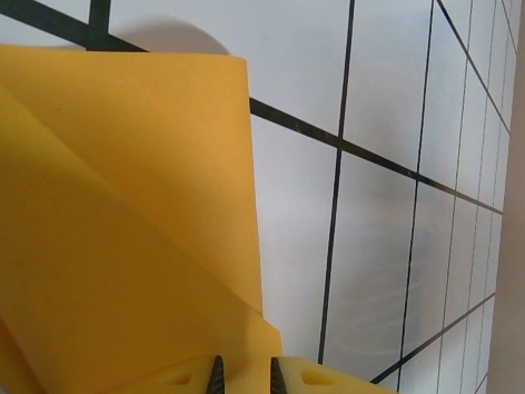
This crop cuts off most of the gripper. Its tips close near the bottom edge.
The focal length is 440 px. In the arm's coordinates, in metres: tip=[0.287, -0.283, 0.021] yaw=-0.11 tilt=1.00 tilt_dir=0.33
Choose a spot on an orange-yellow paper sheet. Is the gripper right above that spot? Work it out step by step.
Orange-yellow paper sheet: at (70, 190)
Where the gripper would land: (224, 368)
Error right in the picture ≈ -0.035 m
Error up in the picture ≈ 0.040 m
Picture right, in the arm's axes = (cos(yaw), sin(yaw)) = (cos(-0.11), sin(-0.11)) = (0.994, -0.110)
Picture up, in the arm's axes = (-sin(yaw), cos(yaw)) = (0.110, 0.994)
Move = error right × picture right + error up × picture up = -0.035 × (0.994, -0.110) + 0.040 × (0.110, 0.994) = (-0.030, 0.044) m
New position = tip + move = (0.287, -0.283) + (-0.030, 0.044) = (0.257, -0.239) m
Distance to move = √((-0.030)² + 0.044²) = 0.053 m
Lined up (within 0.02 m)? 0.053 ≥ 0.02, so no
